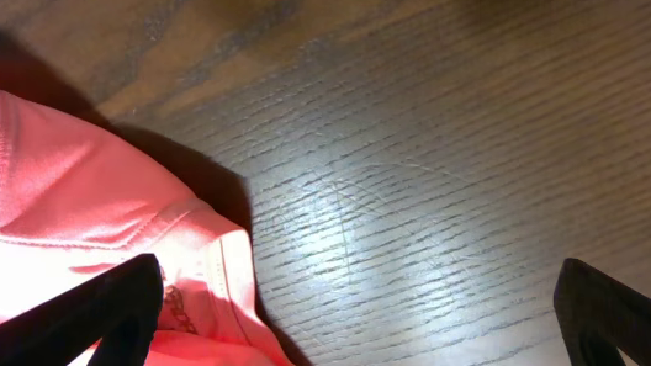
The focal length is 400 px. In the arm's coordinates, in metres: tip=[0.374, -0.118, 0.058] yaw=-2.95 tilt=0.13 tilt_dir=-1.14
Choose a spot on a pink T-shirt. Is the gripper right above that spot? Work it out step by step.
Pink T-shirt: pixel (78, 205)
Going straight down, the gripper lands at: (363, 177)
Gap right in the picture: about -0.099 m
Gap up in the picture: about -0.001 m
Picture right, in the arm's axes = (cos(yaw), sin(yaw)) = (cos(-2.95), sin(-2.95)) = (-0.982, -0.190)
Picture up, in the arm's axes = (-sin(yaw), cos(yaw)) = (0.190, -0.982)
Move = gap right * picture right + gap up * picture up = -0.099 * (-0.982, -0.190) + (-0.001) * (0.190, -0.982) = (0.097, 0.020) m
Goal = tip + move = (0.374, -0.118) + (0.097, 0.020) = (0.471, -0.098) m
Distance to move = sqrt(0.097^2 + 0.020^2) = 0.099 m
Lined up (within 0.02 m)? 0.099 >= 0.02, so no
